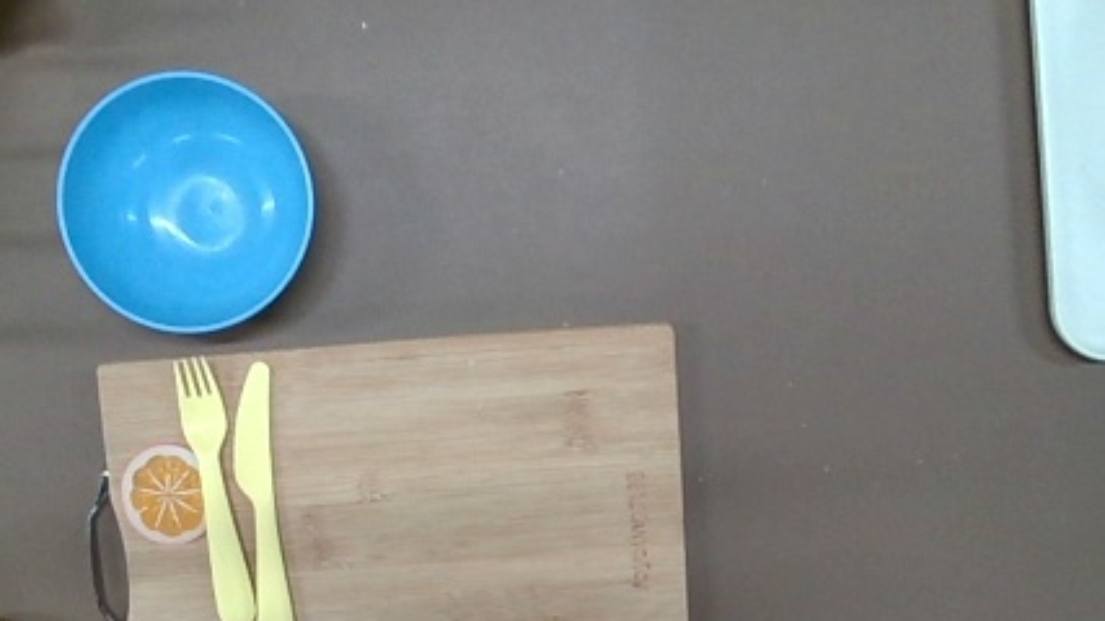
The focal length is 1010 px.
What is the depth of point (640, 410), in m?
0.57
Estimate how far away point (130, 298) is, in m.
0.53
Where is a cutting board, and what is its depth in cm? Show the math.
Pixel: (482, 487)
Edge pixels: (127, 559), (682, 524)
Span in pixels = √((682 − 127)² + (559 − 524)²) = 556 px
Physical span ≈ 32.0 cm
Distance from the camera = focal length × physical span ÷ span in pixels = 1010 × 32.0 ÷ 556 = 58.1 cm
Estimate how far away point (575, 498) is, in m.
0.57
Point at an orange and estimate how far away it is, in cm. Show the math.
Pixel: (159, 482)
Edge pixels: (157, 445), (168, 541)
Span in pixels = √((168 − 157)² + (541 − 445)²) = 97 px
Physical span ≈ 5.5 cm
Distance from the camera = focal length × physical span ÷ span in pixels = 1010 × 5.5 ÷ 97 = 57.3 cm
